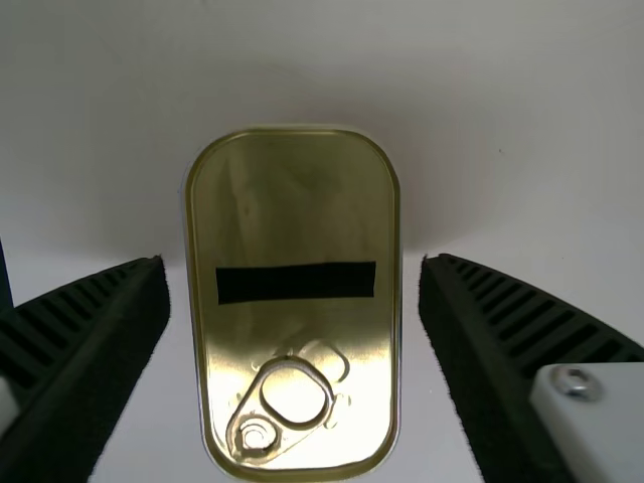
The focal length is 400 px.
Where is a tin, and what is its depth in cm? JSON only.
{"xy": [292, 201], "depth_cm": 10.4}
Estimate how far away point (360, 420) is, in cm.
11.5
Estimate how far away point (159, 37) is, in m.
0.137
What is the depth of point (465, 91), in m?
0.148
